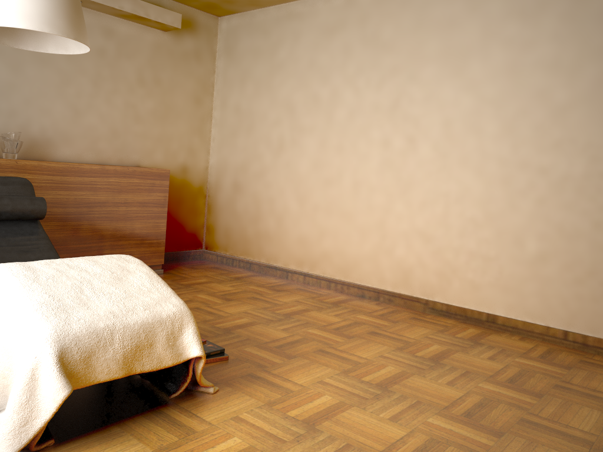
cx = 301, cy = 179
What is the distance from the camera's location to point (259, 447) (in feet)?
5.74

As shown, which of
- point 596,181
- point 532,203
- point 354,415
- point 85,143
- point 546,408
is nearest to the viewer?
point 354,415

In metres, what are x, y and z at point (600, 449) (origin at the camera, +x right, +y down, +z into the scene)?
(1.09, 0.99, 1.89)

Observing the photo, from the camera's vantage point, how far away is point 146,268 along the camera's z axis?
7.33ft

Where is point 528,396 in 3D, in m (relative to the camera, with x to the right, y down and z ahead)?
(1.02, 0.98, 2.34)

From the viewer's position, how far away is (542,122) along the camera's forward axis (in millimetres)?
3276

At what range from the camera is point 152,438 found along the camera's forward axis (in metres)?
1.76

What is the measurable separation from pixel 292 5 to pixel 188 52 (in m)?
1.13

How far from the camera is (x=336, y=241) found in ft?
14.0

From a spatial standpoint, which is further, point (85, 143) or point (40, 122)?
point (85, 143)

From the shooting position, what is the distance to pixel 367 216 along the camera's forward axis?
4077 mm

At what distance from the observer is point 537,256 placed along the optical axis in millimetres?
3264

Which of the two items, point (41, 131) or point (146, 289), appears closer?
point (146, 289)

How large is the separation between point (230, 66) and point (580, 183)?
132 inches

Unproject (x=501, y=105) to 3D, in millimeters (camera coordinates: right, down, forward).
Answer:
(1324, -487, 3443)

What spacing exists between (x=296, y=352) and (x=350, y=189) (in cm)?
175

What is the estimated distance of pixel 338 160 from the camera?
428 centimetres

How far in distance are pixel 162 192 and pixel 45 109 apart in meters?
1.10

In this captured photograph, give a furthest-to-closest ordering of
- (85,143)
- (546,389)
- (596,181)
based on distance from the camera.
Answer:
(85,143), (596,181), (546,389)

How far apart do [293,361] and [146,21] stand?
3.26 meters

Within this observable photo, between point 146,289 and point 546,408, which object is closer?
point 146,289

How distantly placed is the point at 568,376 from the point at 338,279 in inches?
75.8

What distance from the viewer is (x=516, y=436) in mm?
1949
